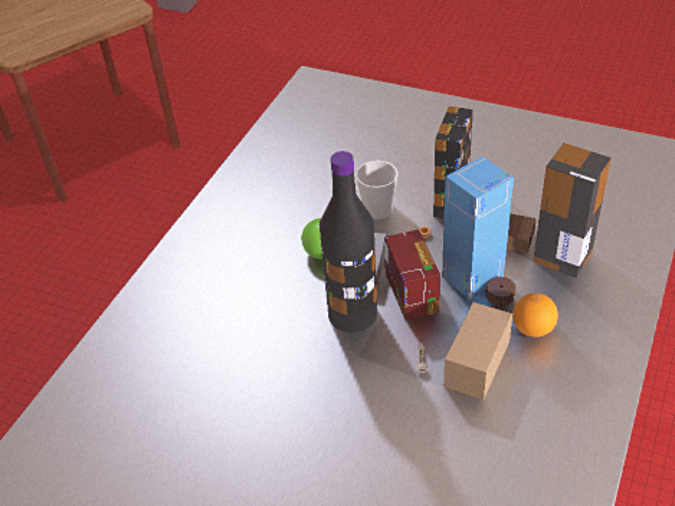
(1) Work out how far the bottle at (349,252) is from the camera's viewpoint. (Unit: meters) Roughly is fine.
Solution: 1.2 metres
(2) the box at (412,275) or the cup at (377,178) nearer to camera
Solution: the box
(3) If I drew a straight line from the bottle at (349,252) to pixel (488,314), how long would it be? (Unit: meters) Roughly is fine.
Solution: 0.2 metres
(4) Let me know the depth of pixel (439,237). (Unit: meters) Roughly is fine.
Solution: 1.5 metres
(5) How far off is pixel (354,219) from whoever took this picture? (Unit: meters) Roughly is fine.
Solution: 1.2 metres
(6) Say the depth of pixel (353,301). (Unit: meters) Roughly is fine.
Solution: 1.3 metres
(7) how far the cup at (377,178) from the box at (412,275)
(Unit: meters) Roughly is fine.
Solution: 0.3 metres
